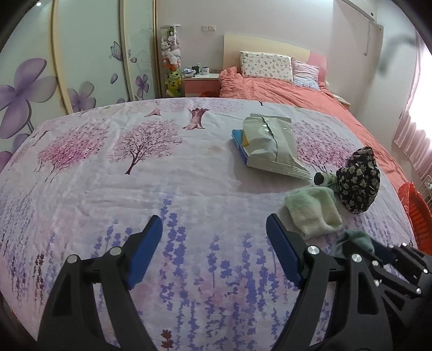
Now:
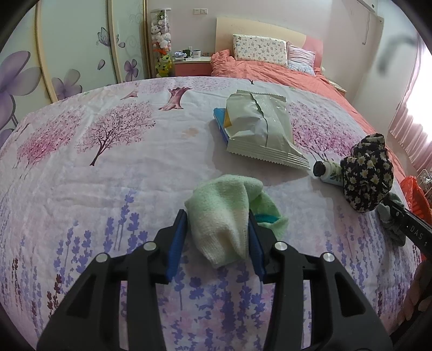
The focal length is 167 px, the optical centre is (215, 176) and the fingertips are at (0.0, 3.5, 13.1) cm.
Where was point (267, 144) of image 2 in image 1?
[277, 160]
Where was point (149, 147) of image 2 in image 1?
[180, 161]
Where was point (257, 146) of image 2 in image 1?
[270, 161]
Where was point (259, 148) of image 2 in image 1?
[271, 163]
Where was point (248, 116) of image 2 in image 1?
[262, 137]
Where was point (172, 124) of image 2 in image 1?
[197, 141]
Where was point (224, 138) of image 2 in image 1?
[242, 155]
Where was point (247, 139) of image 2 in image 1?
[262, 156]
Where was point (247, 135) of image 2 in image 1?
[262, 153]
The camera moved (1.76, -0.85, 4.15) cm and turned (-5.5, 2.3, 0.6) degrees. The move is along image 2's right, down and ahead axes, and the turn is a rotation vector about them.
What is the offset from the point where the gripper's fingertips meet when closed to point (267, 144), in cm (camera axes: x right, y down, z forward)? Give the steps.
Same point in image 1: (277, 160)
Lens distortion: small
With the camera's turn undone = (277, 160) rotated by (5.5, -2.3, -0.6) degrees = (270, 143)
Shift in x = 270 - 267 = 3 px, too small to triangulate
Depth by eye ~ 14.5 cm
Right of the camera ~ 4.8 cm
Down from the camera ~ -2.9 cm
Offset = (right, down, depth) - fingertips = (4.8, -2.9, 14.5) - (0.0, 3.5, 13.1) = (4.8, -6.4, 1.4) cm
Between the fingers? no
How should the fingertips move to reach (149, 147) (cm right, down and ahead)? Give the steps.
Same point in image 1: (180, 161)
Lens distortion: too large to triangulate
Depth by eye ~ 17.7 cm
Right of the camera ~ -7.4 cm
Down from the camera ~ -3.3 cm
Offset = (right, down, depth) - fingertips = (-7.4, -3.3, 17.7) - (0.0, 3.5, 13.1) = (-7.4, -6.8, 4.6) cm
Between the fingers? no
